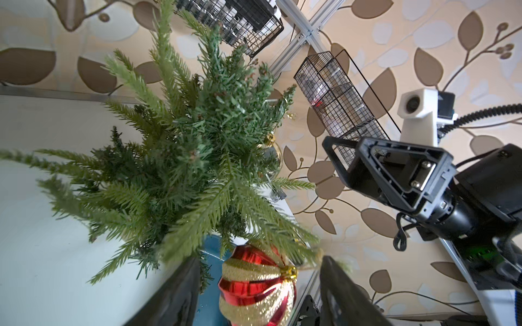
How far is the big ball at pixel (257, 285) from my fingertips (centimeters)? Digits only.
6.7
